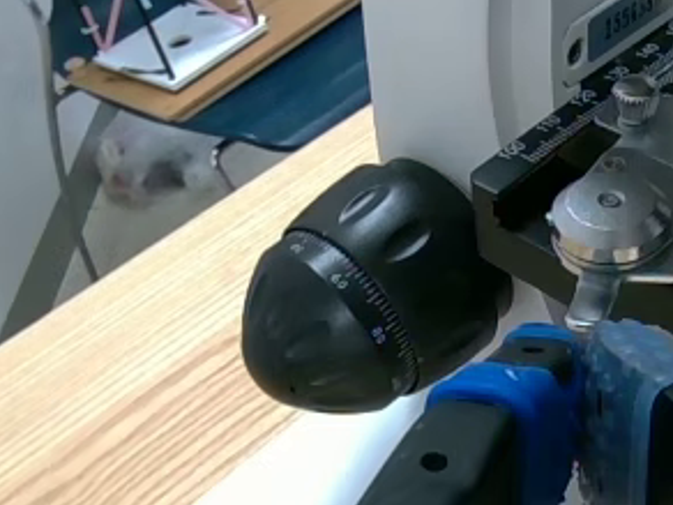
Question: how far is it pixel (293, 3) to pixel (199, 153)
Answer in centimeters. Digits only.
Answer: 40.7

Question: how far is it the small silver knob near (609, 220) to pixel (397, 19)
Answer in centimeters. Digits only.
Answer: 7.6

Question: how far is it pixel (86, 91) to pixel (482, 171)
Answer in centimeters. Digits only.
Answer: 104.5

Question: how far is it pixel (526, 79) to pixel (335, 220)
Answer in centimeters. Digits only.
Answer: 5.4

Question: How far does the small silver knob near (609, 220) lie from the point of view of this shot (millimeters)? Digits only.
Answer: 137

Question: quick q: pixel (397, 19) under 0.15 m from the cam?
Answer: No.

